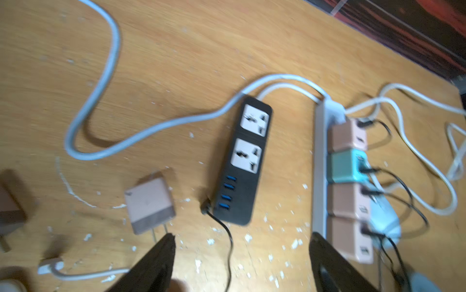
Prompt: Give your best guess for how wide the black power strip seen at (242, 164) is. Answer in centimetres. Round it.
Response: 5 centimetres

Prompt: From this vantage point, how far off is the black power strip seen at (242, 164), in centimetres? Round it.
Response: 20 centimetres

